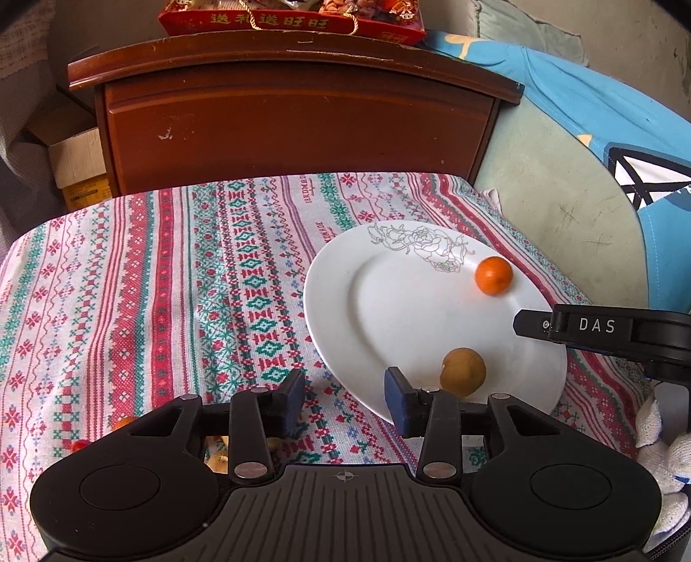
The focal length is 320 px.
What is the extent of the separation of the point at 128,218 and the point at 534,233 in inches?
17.42

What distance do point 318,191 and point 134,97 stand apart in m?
0.215

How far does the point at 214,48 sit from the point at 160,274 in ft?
0.640

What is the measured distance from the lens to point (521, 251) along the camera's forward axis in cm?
30.6

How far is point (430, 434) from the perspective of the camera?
0.076 m

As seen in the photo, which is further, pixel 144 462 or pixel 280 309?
pixel 280 309

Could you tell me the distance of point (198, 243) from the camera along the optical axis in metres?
0.244

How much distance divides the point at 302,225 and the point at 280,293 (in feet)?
0.279

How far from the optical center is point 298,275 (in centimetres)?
23.8

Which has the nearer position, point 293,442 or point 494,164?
point 293,442

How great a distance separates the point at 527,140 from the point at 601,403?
30.8cm

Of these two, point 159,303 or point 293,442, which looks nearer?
point 293,442

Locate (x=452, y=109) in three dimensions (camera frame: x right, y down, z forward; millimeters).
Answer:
(124, -222, 317)

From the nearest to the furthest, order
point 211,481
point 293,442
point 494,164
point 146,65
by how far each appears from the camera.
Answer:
point 211,481 < point 293,442 < point 146,65 < point 494,164

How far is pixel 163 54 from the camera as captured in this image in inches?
7.03

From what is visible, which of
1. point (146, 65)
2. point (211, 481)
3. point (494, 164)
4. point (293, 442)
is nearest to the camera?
point (211, 481)

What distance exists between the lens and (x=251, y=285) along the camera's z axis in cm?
22.1

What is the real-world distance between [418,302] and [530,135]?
275 mm

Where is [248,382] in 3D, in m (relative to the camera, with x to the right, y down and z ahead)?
(-0.057, 0.048, 0.174)

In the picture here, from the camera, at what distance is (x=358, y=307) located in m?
0.221

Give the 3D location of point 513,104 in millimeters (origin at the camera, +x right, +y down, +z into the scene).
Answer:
(216, -252, 323)

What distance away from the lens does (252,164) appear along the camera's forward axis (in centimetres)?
30.3

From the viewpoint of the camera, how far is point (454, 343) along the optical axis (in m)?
0.213
